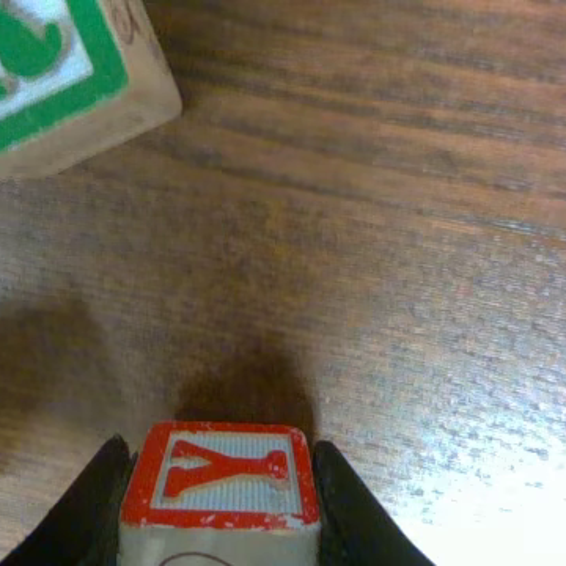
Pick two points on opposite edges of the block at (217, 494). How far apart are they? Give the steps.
Physical size ≈ 2.7 cm
Edges: (126, 494), (315, 494)
Size in pixels = 315 - 126 = 189 px
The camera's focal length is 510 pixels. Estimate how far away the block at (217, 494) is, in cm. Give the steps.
Depth = focal length × physical size / size in pixels = 510 × 2.7 / 189 = 7.3 cm
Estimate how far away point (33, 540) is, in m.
0.060
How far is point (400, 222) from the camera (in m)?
0.088
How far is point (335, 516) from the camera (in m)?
0.069
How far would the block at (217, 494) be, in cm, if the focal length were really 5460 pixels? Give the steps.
Depth = focal length × physical size / size in pixels = 5460 × 2.7 / 189 = 78.0 cm
